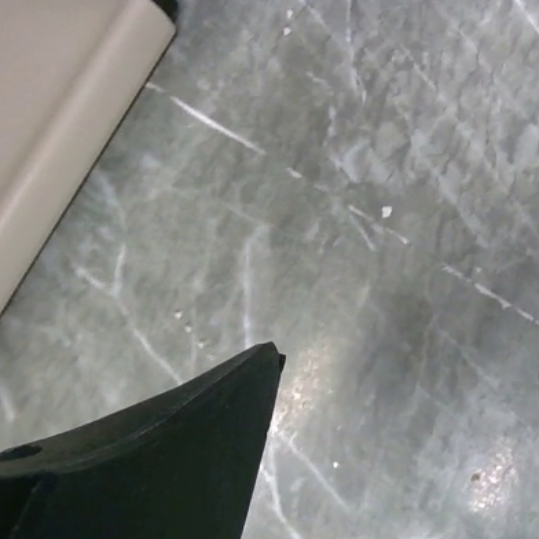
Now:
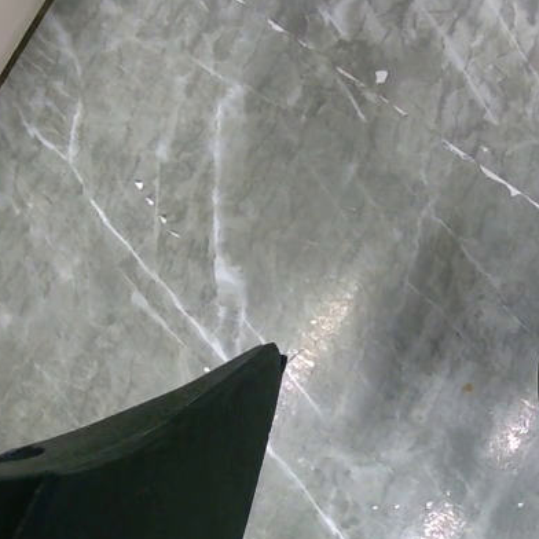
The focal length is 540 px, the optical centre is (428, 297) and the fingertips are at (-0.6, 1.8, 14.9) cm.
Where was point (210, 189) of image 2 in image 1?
[242, 315]
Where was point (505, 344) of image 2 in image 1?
[505, 436]
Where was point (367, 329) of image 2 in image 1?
[386, 431]
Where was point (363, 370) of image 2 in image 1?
[384, 468]
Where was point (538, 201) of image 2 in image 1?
[526, 311]
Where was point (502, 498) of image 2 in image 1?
out of view
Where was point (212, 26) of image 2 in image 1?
[239, 175]
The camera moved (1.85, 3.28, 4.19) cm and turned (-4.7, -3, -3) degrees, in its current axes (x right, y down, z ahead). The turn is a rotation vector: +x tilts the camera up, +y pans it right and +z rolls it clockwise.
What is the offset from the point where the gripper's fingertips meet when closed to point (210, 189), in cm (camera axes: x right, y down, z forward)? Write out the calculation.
In image 1: (242, 315)
Lens distortion: small
Corrected for the turn = (242, 315) rotated by (4.7, 3, 3) degrees = (273, 262)
Parallax in y = 262 - 189 = 73 px
Pixels from centre = 262 - 297 = -35 px
Depth = (focal length * move down - pixels from centre * move ahead) / parallax = (540 * 3.28 - (-35) * 4.19) / 73 = (1771.2 - (-146.65)) / 73 = 1917.85 / 73 = 26.3 cm
Right of the camera = (x - centre x) * depth / focal length = (210 - 428) * 26.3 / 540 = -10.6 cm
Down from the camera = (y - centre y) * depth / focal length = (189 - 297) * 26.3 / 540 = -5.3 cm
From the fingertips = (right, down, depth) - fingertips = (-10.6, -5.3, 26.3) - (-0.6, 1.8, 14.9) = (-10.0, -7.1, 11.4) cm
Between the fingers? no
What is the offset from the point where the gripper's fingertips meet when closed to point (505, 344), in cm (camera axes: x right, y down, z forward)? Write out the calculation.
In image 1: (505, 436)
Lens distortion: small
Corrected for the turn = (505, 436) rotated by (4.7, 3, 3) degrees = (526, 395)
Parallax in y = 395 - 344 = 51 px
Pixels from centre = 395 - 297 = 98 px
Depth = (focal length * move down - pixels from centre * move ahead) / parallax = (540 * 3.28 - 98 * 4.19) / 51 = (1771.2 - 410.62) / 51 = 1360.58 / 51 = 26.7 cm
Right of the camera = (x - centre x) * depth / focal length = (505 - 428) * 26.7 / 540 = 3.8 cm
Down from the camera = (y - centre y) * depth / focal length = (344 - 297) * 26.7 / 540 = 2.3 cm
From the fingertips = (right, down, depth) - fingertips = (3.8, 2.3, 26.7) - (-0.6, 1.8, 14.9) = (4.4, 0.5, 11.8) cm
Between the fingers? no
